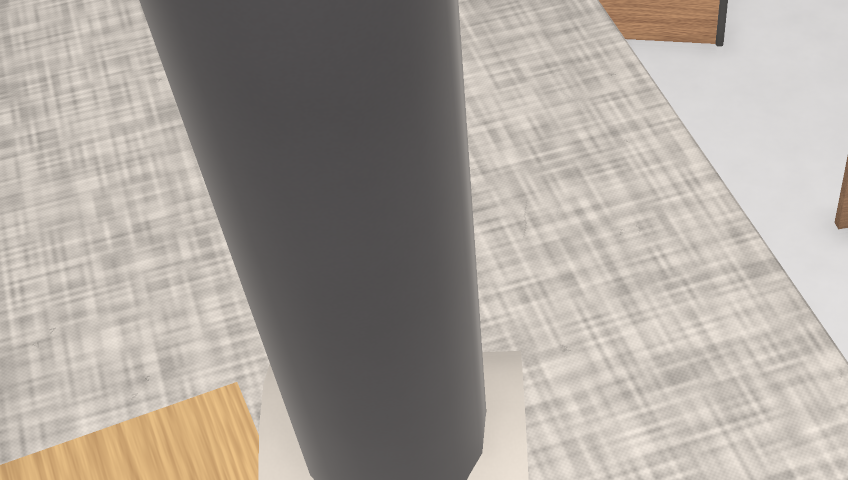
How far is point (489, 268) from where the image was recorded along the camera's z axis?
660 mm

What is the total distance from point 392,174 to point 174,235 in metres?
0.464

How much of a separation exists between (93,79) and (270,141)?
58.1 cm

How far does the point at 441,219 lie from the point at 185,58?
0.068 meters

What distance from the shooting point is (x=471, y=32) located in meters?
0.787

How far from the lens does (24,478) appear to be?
0.592m

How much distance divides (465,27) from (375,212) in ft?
1.824

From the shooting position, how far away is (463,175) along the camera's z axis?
0.883 feet

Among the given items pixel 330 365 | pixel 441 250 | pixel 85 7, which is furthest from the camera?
pixel 85 7

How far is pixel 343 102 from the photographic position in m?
0.218

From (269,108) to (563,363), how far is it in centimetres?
41.5

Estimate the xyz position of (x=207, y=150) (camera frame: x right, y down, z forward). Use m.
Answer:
(-0.037, -0.015, 0.241)

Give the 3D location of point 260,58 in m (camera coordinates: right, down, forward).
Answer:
(-0.024, -0.026, 0.207)

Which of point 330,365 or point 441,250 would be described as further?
point 330,365

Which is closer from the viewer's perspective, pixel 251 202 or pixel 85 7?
pixel 251 202

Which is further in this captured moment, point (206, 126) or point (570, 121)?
point (570, 121)

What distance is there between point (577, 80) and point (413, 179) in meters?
0.518

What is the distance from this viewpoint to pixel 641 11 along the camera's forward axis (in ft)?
7.490

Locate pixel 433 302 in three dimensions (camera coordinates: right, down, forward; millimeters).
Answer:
(2, 13, 285)

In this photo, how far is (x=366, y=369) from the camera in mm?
297

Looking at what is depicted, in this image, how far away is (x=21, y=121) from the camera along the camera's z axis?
75.8 centimetres

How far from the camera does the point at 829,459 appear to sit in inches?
22.55

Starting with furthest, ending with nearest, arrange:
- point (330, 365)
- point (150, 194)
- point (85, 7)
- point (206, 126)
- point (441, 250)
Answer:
point (85, 7), point (150, 194), point (330, 365), point (441, 250), point (206, 126)
